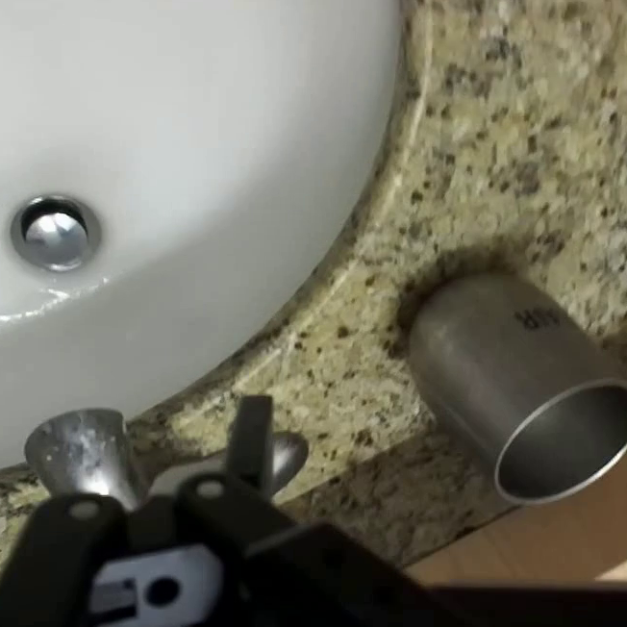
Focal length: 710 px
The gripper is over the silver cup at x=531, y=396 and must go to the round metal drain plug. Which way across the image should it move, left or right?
Left

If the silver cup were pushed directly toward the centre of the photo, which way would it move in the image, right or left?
Left

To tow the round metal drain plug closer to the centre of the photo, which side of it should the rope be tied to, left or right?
Right

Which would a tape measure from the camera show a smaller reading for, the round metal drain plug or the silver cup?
The silver cup

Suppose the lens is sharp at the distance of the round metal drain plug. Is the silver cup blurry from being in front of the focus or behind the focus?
In front of the focus

